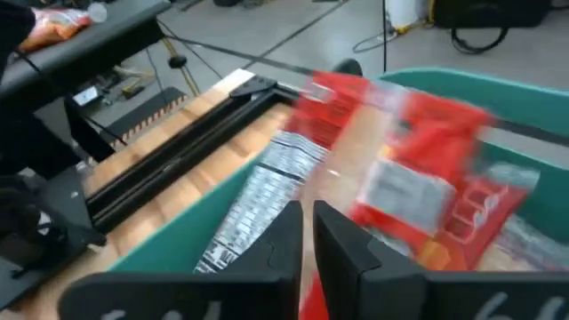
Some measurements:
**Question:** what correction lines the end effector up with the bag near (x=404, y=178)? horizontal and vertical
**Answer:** Right by 4.6cm / up by 0.2cm.

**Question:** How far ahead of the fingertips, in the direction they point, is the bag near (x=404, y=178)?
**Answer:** 2.6cm.

